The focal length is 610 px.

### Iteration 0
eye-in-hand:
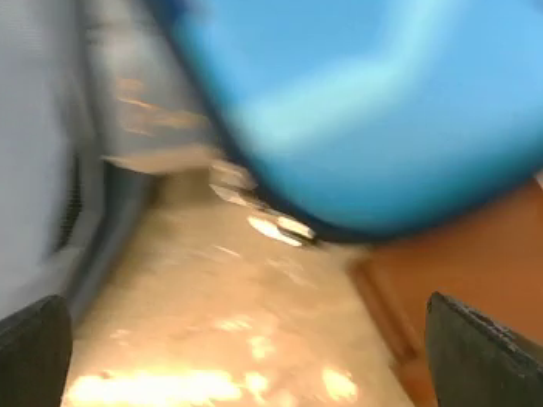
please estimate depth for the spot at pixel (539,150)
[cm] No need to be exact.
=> roughly 13 cm
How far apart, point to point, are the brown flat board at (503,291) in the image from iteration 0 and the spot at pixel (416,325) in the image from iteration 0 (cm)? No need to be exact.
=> roughly 3 cm
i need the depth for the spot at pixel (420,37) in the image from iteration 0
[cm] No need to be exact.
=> roughly 13 cm

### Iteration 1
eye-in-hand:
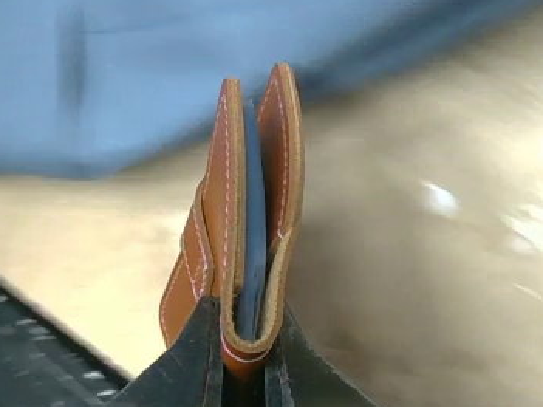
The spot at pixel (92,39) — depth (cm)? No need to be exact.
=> roughly 21 cm
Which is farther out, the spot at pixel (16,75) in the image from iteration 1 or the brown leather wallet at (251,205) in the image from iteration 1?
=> the spot at pixel (16,75) in the image from iteration 1
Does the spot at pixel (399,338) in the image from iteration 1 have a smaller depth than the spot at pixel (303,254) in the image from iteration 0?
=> yep
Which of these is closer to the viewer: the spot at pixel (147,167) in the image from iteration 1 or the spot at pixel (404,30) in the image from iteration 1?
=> the spot at pixel (404,30) in the image from iteration 1
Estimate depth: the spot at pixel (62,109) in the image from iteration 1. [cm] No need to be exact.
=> roughly 21 cm
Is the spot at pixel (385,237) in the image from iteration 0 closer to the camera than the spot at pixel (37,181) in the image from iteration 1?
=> yep
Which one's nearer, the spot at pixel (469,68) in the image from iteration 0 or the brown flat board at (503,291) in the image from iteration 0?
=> the spot at pixel (469,68) in the image from iteration 0
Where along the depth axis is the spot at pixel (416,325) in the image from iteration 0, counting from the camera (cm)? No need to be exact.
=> roughly 23 cm
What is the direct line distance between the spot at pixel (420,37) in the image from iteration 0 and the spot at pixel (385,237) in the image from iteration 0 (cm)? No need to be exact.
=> roughly 5 cm
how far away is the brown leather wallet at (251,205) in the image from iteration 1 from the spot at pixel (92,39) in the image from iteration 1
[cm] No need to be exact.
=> roughly 12 cm
